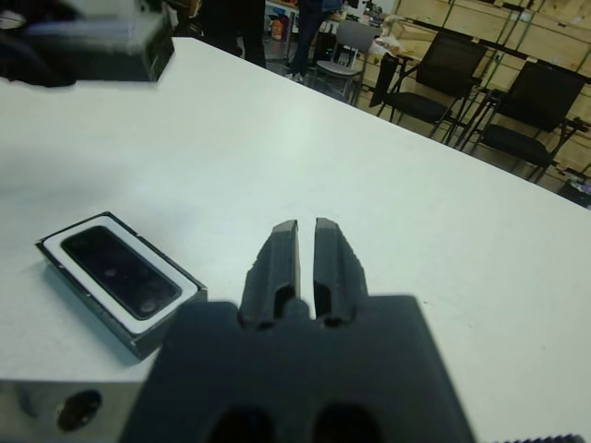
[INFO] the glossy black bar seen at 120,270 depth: 0.166 m
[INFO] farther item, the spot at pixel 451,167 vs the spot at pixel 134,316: The spot at pixel 451,167
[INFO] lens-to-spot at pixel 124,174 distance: 0.277 m
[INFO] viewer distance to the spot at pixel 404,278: 0.248 m
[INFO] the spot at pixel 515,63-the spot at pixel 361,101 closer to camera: The spot at pixel 515,63
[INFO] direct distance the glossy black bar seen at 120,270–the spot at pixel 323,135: 0.370 m
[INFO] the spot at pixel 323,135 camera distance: 0.451 m
